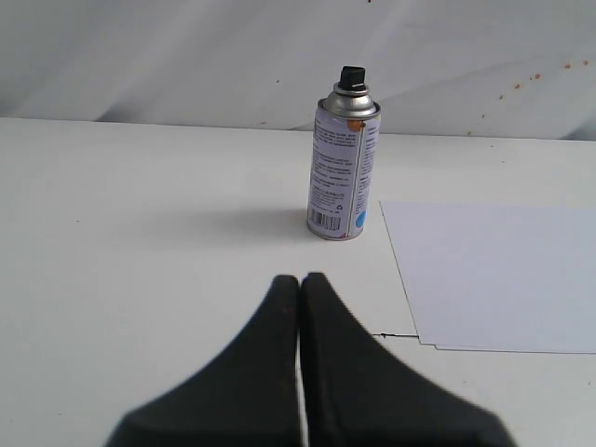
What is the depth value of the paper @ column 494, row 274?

Around 427 mm

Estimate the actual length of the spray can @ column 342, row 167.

Around 165 mm

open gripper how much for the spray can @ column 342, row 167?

Around 57 mm

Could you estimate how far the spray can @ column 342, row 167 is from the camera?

Around 418 mm

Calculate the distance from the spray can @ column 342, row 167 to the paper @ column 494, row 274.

Around 172 mm

